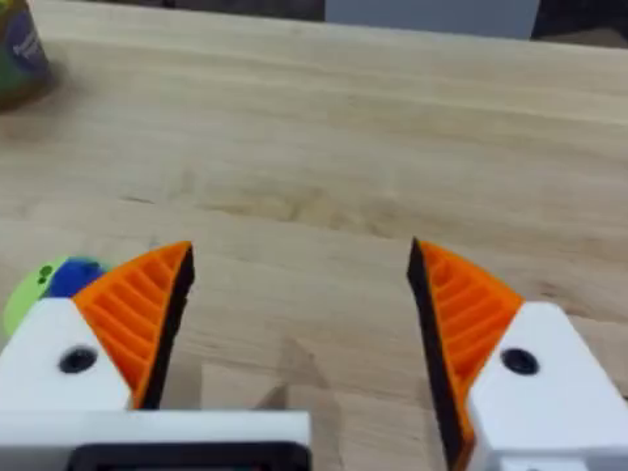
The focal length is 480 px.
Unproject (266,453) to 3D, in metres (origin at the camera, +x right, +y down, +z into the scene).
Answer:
(-0.010, 0.047, 0.103)

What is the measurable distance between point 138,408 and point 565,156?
386mm

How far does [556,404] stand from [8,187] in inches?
18.52

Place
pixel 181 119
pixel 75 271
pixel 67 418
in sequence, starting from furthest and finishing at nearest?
1. pixel 181 119
2. pixel 75 271
3. pixel 67 418

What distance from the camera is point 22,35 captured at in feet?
1.233

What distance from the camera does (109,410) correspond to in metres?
0.110

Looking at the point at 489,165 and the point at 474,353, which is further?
the point at 489,165

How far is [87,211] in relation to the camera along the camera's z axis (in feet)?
1.377

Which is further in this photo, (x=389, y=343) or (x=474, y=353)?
(x=389, y=343)

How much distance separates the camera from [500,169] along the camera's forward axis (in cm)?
40.0

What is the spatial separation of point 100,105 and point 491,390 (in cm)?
43.9

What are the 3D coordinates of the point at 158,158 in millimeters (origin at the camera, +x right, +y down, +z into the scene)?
(-140, -69, 425)

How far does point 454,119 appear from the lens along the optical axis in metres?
0.412

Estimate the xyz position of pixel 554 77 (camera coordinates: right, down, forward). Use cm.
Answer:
(20.3, -13.4, 41.4)

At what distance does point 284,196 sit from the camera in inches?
16.11

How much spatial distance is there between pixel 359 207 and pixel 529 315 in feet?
0.929

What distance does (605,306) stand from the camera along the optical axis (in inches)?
15.03

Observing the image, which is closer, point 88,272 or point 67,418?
point 67,418

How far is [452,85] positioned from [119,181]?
305 millimetres

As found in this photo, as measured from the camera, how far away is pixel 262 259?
0.404 meters

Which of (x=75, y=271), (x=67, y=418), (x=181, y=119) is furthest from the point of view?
(x=181, y=119)

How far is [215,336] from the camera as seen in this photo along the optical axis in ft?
1.314

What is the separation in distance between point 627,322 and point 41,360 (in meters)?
0.406
